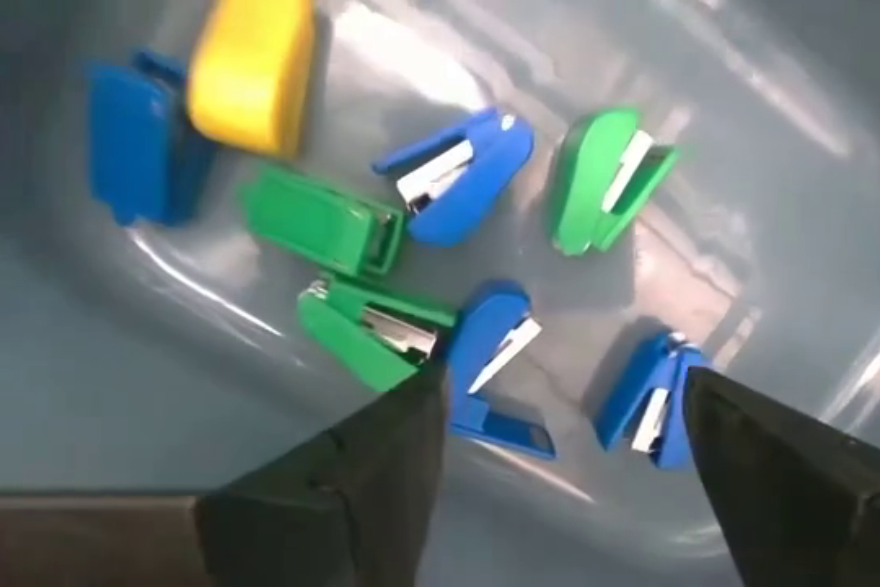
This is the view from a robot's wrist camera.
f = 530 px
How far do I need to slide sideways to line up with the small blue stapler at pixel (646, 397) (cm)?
right 2.8 centimeters

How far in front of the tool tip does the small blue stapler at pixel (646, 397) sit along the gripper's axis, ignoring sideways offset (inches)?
approx. 1.8 inches

